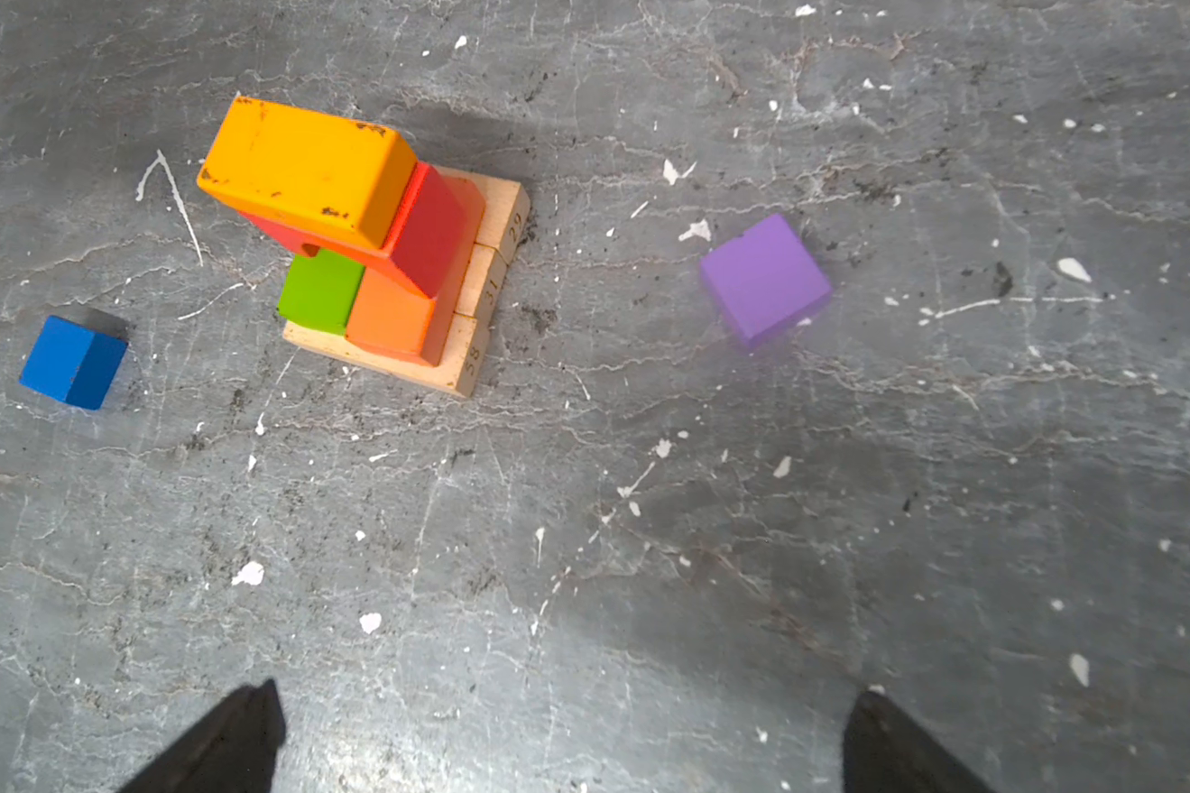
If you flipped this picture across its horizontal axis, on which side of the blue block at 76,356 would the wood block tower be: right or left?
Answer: right
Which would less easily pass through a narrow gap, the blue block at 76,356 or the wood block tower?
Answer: the wood block tower
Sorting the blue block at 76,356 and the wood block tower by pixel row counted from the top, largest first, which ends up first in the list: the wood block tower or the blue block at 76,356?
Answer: the blue block
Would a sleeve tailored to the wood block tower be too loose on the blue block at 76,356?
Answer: yes
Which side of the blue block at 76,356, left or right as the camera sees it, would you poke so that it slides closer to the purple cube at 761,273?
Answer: left
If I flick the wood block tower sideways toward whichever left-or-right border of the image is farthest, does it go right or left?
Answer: right
